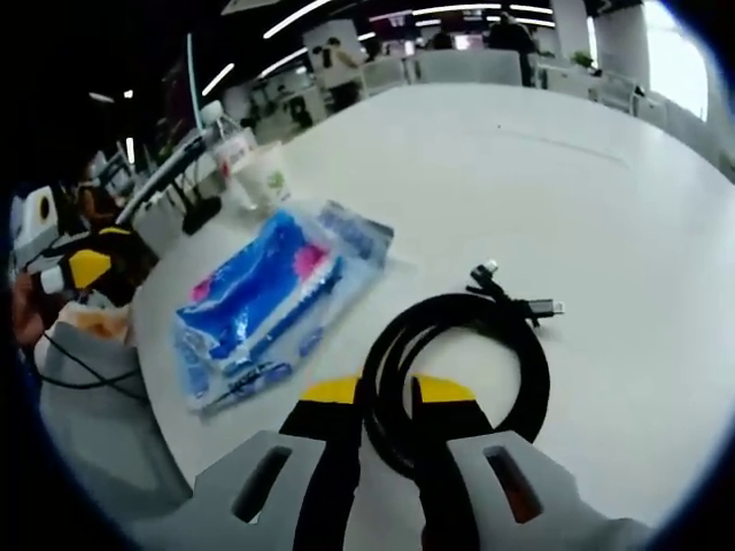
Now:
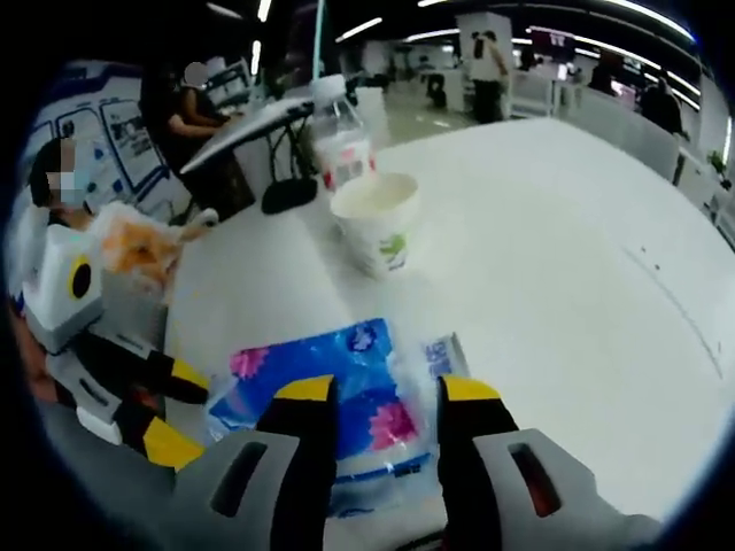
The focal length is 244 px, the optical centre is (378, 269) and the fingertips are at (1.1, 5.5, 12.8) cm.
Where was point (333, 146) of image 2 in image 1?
[224, 146]
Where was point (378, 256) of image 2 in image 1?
[270, 191]
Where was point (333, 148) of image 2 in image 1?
[224, 146]
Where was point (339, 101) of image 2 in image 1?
[220, 116]
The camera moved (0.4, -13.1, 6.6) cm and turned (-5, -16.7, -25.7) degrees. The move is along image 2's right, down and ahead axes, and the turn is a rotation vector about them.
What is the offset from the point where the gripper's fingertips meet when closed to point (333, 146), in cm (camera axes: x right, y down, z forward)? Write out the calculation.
In image 1: (224, 146)
Lens distortion: too large to triangulate
Estimated depth ≈ 19.4 cm
Right of the camera ≈ -4.0 cm
Down from the camera ≈ -10.9 cm
Offset = (right, down, depth) - fingertips = (-4.0, -10.9, 19.4) - (1.1, 5.5, 12.8) = (-5.1, -16.4, 6.6) cm
Between the fingers? no
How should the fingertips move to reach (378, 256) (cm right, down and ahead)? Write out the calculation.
In image 1: (270, 191)
Lens distortion: too large to triangulate
Estimated depth ≈ 19.8 cm
Right of the camera = (x - centre x) × depth / focal length = (378 - 378) × 19.8 / 244 = 0.0 cm
Down from the camera = (y - centre y) × depth / focal length = (256 - 269) × 19.8 / 244 = -1.1 cm
Offset = (right, down, depth) - fingertips = (0.0, -1.1, 19.8) - (1.1, 5.5, 12.8) = (-1.1, -6.6, 7.0) cm
Between the fingers? no
